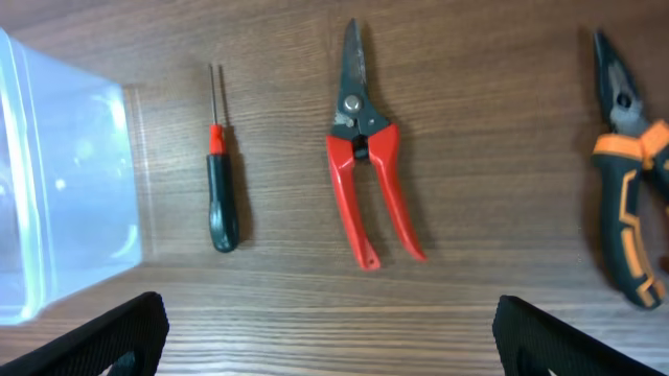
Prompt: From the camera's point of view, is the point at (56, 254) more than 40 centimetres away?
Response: No

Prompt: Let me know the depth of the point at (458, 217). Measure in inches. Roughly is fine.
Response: 9 inches

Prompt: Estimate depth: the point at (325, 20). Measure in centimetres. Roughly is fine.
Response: 25 centimetres

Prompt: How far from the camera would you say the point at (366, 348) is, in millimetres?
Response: 252 millimetres

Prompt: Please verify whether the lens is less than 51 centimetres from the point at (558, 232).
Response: Yes

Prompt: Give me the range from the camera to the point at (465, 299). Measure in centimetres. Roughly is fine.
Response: 23 centimetres

